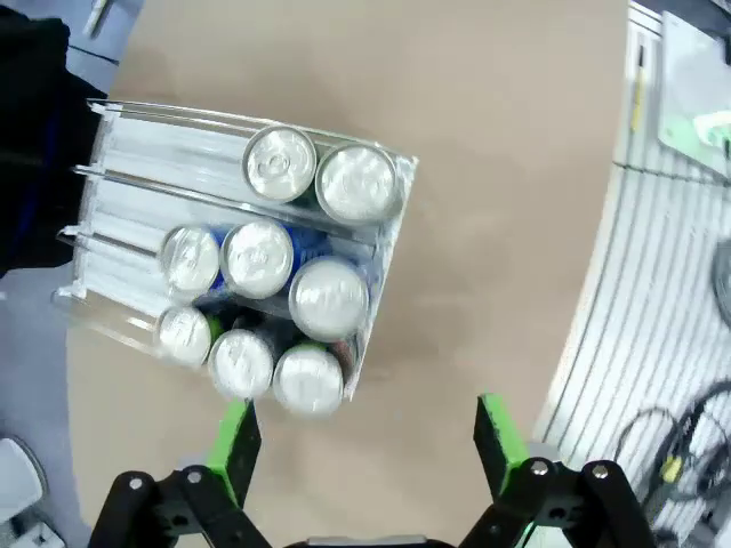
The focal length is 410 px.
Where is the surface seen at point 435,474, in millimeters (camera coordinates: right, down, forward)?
(77, 221, 419)

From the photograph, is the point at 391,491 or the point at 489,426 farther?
the point at 391,491

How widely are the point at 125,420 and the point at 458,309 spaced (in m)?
0.442

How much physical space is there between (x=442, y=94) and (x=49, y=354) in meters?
1.943

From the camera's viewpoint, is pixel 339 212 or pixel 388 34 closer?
pixel 339 212

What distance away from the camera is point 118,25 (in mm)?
1288

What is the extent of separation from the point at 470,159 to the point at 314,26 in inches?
8.49

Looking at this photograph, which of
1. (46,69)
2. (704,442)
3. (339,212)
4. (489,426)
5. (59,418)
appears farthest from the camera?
(59,418)

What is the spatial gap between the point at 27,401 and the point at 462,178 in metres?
2.243

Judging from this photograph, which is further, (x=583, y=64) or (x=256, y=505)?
(x=256, y=505)

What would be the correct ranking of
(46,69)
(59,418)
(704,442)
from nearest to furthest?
(46,69), (704,442), (59,418)

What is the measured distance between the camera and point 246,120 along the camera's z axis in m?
0.395

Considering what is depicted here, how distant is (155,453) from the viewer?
0.454m

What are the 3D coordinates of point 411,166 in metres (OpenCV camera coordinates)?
(0.043, -0.104, 0.377)

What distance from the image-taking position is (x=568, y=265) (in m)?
0.381

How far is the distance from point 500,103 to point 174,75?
1.181 ft

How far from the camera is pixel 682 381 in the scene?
0.505m

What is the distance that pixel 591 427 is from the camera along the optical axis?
1.723ft

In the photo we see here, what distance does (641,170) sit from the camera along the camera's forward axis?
47.9cm

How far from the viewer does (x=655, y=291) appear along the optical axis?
496mm

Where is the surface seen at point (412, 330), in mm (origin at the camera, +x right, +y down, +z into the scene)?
(46, 53, 403)

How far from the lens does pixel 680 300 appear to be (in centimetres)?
49.3

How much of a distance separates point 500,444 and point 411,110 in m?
0.343
